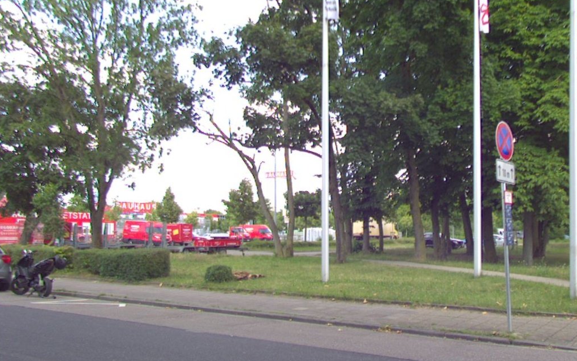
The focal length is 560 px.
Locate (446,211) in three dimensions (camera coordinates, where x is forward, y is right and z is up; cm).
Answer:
(2531, 724, -139)

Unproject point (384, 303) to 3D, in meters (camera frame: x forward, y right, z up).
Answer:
(11.42, 2.00, -2.46)

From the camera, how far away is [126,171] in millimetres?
32808

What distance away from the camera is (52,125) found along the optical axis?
2969 cm

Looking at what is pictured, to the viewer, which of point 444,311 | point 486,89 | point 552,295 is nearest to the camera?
point 444,311

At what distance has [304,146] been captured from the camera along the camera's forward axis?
2281 centimetres

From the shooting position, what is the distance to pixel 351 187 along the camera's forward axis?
30.9 metres

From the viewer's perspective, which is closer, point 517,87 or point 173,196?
point 517,87

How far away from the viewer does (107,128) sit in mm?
37273

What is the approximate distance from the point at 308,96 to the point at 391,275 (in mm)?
6814

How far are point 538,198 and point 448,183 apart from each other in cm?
491

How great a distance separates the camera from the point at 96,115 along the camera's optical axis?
38.7m

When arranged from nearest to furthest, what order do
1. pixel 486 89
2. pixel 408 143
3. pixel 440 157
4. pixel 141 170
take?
pixel 486 89, pixel 408 143, pixel 440 157, pixel 141 170

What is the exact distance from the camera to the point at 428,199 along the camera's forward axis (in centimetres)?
2525

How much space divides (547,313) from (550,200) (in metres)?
10.7

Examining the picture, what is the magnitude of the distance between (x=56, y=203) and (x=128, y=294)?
49.9ft

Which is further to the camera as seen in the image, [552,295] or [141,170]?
[141,170]

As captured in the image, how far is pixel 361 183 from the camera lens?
31.8 meters

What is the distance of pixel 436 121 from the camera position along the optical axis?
2044 cm

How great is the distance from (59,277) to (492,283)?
13.9 meters

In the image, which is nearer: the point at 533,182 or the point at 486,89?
the point at 486,89

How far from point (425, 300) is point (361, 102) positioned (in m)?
9.10

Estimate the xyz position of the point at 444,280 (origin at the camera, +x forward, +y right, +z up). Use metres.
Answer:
(14.91, 4.23, -2.63)
